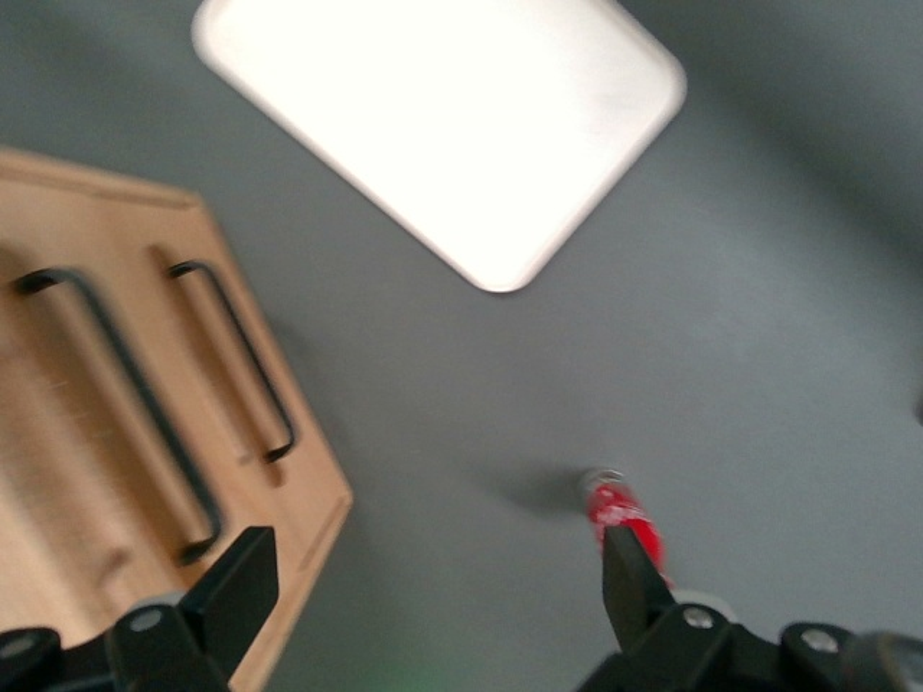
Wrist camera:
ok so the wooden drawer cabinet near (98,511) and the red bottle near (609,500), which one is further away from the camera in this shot The red bottle.
